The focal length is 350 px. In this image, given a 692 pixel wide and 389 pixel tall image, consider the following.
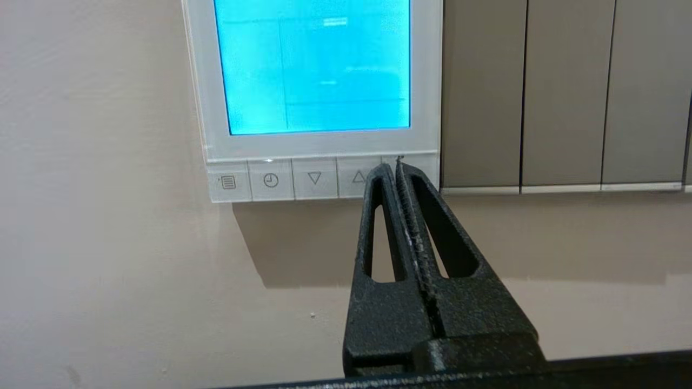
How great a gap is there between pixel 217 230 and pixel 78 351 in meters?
0.09

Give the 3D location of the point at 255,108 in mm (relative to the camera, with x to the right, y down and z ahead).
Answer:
(-32, -31, 123)

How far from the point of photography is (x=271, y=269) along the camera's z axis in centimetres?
15.5

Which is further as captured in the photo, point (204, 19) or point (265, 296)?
point (265, 296)

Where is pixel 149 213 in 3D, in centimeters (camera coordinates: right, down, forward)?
(-8.4, 0.8, 14.8)

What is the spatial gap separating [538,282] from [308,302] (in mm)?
106

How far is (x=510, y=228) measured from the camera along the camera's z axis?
0.497ft

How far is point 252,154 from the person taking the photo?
0.415ft

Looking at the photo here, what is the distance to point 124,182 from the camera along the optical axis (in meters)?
0.14

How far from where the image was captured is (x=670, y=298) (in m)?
0.16

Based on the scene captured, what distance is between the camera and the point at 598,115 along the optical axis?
0.12m

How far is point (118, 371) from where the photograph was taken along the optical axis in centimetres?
16.6

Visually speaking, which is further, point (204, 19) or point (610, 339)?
point (610, 339)

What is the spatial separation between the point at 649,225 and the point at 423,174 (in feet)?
0.37

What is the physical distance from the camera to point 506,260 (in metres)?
0.15

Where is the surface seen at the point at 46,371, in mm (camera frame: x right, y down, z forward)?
(-145, 86, 165)

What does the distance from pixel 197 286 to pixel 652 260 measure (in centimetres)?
20.8

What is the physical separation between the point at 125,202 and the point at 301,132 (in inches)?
3.37

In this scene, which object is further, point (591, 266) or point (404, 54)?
point (591, 266)

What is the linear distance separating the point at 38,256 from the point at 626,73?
0.815 feet

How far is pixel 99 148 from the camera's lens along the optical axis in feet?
0.46
